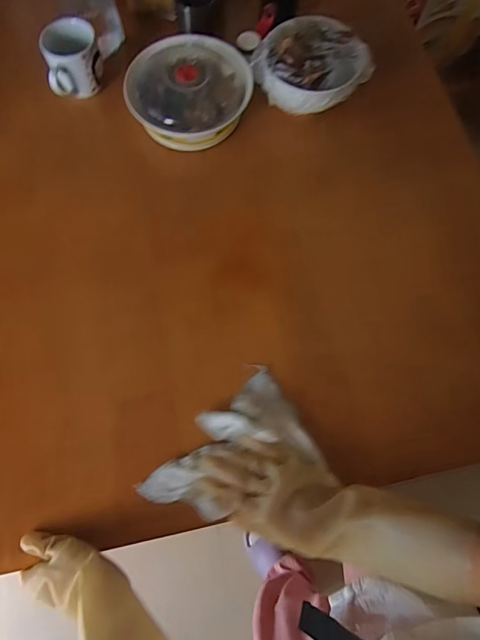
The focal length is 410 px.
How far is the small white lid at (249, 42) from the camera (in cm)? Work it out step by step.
Opposite edges: (235, 41), (260, 41)
Actual size: about 4.1 cm
Size in pixels = 260 - 235 = 25 px
Distance = focal length * actual size / size in pixels = 410 * 4.1 / 25 = 67.2 cm
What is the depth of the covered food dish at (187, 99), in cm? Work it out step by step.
Opposite edges: (122, 92), (252, 92)
Actual size: about 20.9 cm
Size in pixels = 252 - 122 = 130 px
Distance = focal length * actual size / size in pixels = 410 * 20.9 / 130 = 65.9 cm
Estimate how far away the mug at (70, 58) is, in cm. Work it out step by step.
Opposite edges: (71, 16), (71, 97)
Actual size: about 12.9 cm
Size in pixels = 97 - 16 = 81 px
Distance = focal length * actual size / size in pixels = 410 * 12.9 / 81 = 65.3 cm
